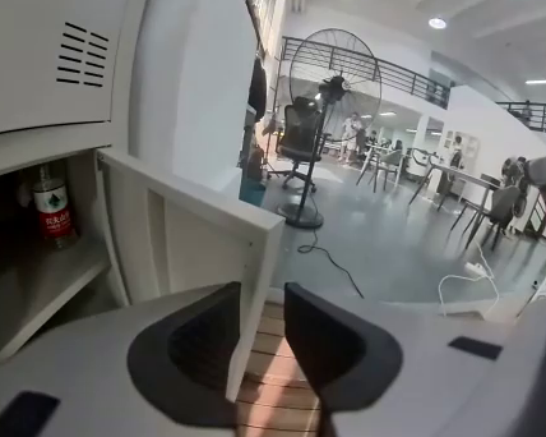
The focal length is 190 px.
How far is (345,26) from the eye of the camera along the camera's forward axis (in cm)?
362.4

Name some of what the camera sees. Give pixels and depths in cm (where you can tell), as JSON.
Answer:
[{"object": "door", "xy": [194, 238]}, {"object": "big floor fan", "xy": [333, 84], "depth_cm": 110.7}]

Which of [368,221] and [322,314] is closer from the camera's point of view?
[322,314]

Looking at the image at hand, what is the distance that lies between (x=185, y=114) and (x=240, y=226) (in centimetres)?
25.9

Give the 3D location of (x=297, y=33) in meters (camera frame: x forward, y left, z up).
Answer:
(4.033, -0.797, 5.211)

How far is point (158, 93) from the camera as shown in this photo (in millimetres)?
214

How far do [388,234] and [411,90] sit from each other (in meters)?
4.946

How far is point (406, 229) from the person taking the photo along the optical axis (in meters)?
1.794

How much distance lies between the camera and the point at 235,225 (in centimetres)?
10.6

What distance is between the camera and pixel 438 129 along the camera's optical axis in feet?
12.638

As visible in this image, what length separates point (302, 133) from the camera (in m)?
2.259

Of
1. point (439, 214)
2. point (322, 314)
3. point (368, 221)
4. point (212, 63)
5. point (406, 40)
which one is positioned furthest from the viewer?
point (406, 40)

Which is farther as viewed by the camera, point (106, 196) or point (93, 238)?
point (93, 238)

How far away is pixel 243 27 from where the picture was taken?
34.9cm

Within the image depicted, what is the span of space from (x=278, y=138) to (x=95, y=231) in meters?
2.376

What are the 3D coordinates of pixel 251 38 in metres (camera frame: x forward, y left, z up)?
(0.452, 0.060, 0.561)

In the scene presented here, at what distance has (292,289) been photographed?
10.0 cm

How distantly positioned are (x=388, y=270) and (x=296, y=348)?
1.347m
